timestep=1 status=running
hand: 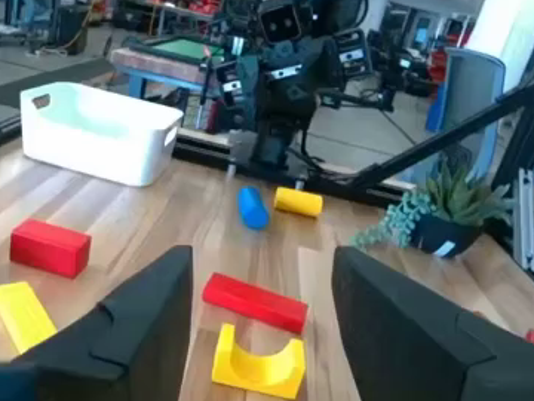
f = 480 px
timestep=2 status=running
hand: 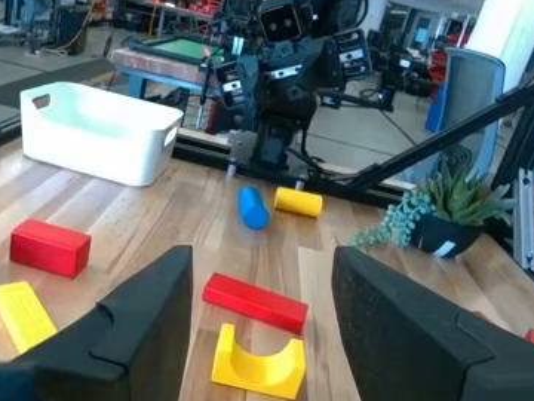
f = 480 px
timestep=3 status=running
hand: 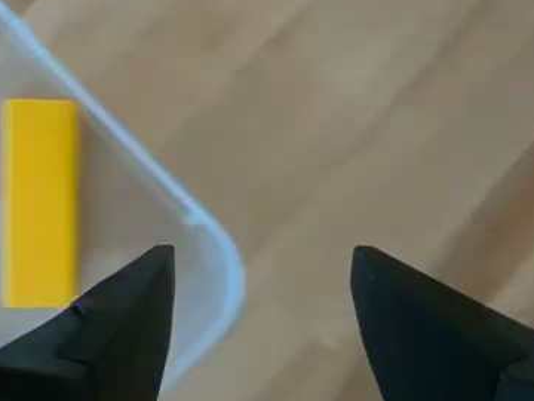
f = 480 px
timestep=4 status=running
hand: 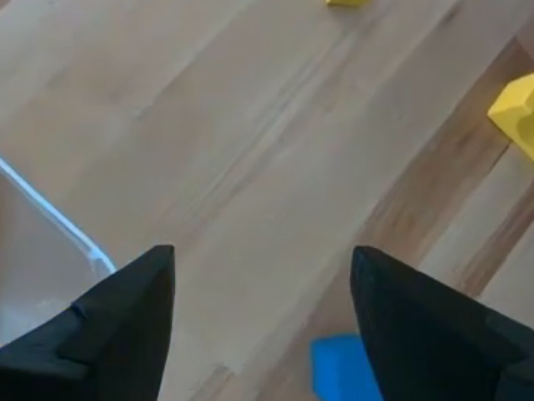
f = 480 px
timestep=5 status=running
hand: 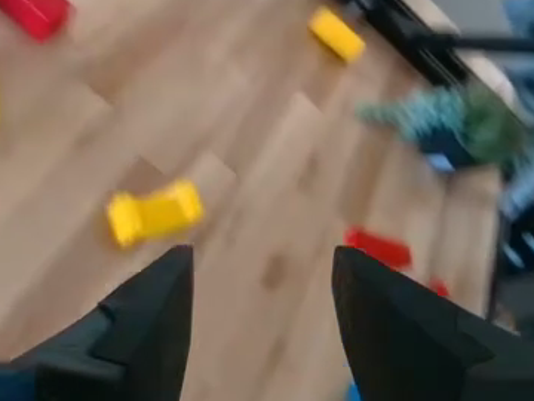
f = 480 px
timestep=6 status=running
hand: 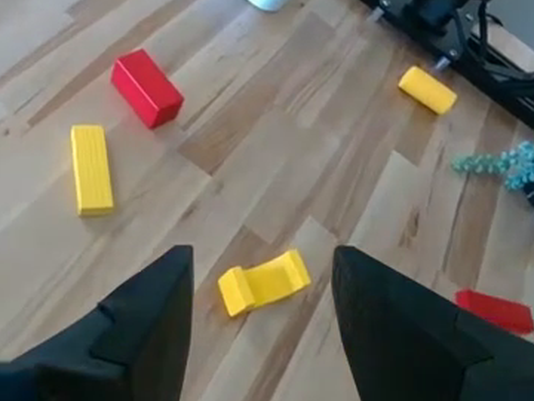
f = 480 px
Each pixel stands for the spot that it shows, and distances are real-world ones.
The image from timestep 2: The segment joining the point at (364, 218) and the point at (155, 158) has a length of 0.3 m.
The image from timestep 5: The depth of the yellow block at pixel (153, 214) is 0.4 m.
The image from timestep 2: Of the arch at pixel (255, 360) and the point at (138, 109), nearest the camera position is the arch at pixel (255, 360).
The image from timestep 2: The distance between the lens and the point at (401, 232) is 0.6 m.
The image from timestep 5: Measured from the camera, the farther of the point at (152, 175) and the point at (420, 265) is the point at (420, 265).
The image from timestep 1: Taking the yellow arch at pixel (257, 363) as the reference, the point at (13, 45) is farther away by 4.3 m.
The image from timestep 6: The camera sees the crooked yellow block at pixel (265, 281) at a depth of 0.4 m.
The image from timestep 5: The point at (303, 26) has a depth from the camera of 0.6 m.
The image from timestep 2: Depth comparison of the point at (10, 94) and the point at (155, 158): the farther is the point at (10, 94).
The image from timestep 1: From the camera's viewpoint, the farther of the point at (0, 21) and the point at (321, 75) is the point at (0, 21).
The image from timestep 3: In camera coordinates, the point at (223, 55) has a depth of 0.2 m.
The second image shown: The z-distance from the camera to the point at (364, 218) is 0.7 m.
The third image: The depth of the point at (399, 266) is 0.1 m.
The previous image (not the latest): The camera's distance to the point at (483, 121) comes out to 0.6 m.
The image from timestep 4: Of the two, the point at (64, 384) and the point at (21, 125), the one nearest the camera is the point at (64, 384).
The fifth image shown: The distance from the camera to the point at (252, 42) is 0.5 m.
